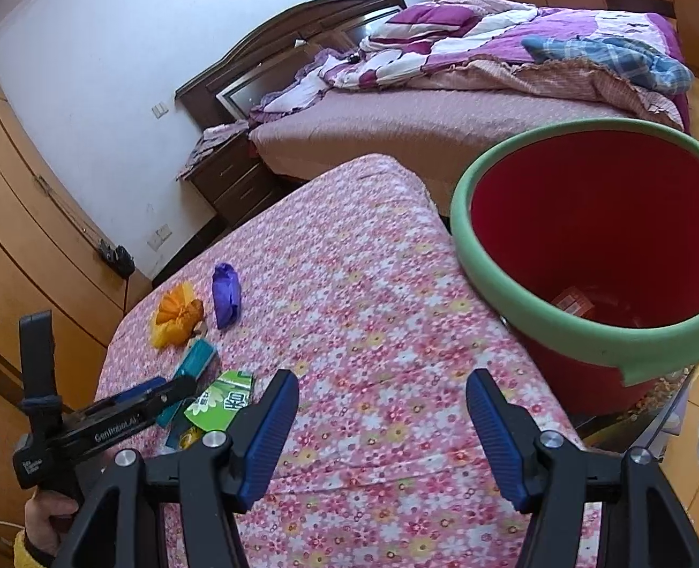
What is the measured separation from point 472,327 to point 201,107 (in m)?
2.214

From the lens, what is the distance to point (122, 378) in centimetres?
38.9

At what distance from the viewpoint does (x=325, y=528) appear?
14.8 cm

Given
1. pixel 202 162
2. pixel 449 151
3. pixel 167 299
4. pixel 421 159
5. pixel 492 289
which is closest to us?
pixel 492 289

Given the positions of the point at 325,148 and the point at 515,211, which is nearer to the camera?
the point at 515,211

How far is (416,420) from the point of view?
0.168m

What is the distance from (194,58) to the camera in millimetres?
1593

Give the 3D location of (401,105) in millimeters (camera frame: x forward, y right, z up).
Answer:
(867, 143, 530)

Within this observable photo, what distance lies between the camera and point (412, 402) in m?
0.176

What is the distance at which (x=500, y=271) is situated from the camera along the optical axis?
7.01 inches

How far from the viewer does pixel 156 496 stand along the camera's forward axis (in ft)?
0.206

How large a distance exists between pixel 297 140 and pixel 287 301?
3.893ft

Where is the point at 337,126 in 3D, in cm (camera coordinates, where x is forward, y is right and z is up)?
(104.7, -5.0, 54.5)

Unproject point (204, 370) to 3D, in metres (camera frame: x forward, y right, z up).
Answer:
(0.294, -0.144, -0.083)

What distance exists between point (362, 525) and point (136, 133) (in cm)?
225.5

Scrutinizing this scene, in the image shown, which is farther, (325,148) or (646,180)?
(325,148)

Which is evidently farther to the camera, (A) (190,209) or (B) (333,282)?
(A) (190,209)

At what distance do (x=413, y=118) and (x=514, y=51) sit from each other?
1.100 feet

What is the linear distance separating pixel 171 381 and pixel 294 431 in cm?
11.4

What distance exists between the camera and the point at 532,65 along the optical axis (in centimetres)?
50.6

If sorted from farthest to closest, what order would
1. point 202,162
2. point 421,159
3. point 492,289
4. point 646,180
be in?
1. point 202,162
2. point 421,159
3. point 646,180
4. point 492,289

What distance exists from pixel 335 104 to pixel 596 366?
1.441 metres

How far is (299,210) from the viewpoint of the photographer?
41.5 centimetres
